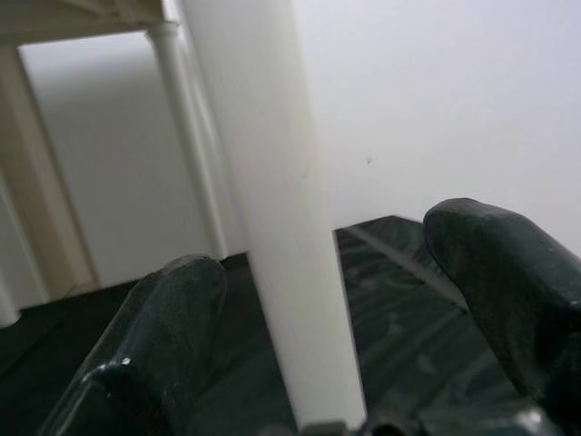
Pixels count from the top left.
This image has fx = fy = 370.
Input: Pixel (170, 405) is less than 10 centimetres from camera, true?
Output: Yes.
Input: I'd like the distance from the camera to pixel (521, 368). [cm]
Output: That's 6.6 centimetres.
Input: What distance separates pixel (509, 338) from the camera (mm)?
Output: 68 millimetres.
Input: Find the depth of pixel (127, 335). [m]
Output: Around 0.063 metres.
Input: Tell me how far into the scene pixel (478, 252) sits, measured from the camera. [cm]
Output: 7.5 centimetres, roughly.
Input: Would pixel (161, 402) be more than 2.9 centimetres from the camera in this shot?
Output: Yes.
